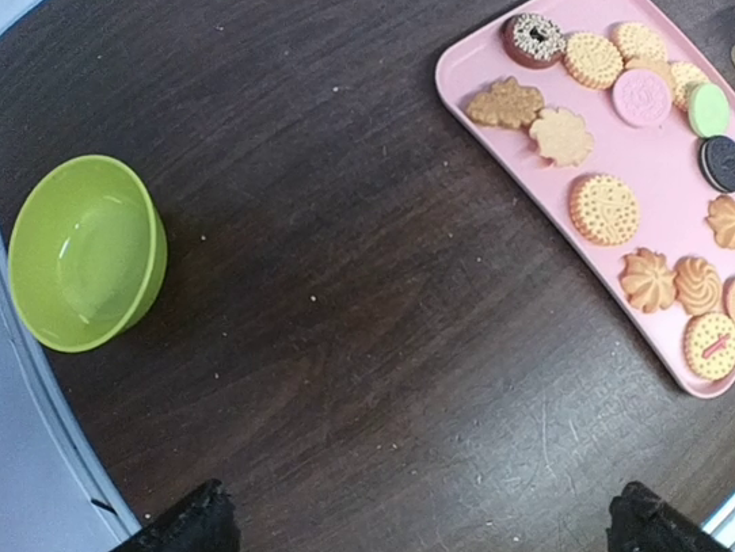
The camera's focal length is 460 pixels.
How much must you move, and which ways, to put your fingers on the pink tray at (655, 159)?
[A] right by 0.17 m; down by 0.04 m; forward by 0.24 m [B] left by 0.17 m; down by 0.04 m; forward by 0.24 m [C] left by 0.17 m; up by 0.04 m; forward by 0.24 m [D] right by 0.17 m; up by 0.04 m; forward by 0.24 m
D
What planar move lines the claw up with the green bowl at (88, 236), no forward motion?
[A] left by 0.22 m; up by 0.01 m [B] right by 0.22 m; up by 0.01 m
A
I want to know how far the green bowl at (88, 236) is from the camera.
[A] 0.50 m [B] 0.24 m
B
